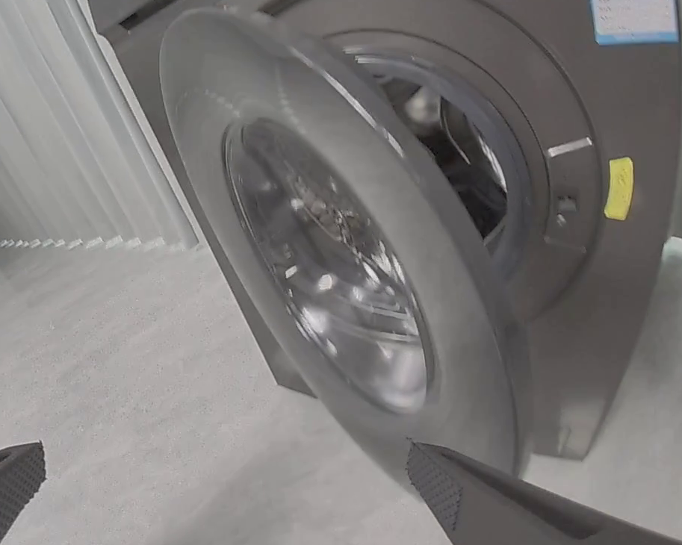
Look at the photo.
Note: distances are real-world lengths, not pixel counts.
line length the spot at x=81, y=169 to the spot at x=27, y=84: 458mm
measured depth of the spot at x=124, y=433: 801mm
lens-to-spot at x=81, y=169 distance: 1419mm
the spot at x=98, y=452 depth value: 762mm
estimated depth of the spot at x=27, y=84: 1165mm
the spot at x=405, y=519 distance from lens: 583mm
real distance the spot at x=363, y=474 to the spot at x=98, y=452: 623mm
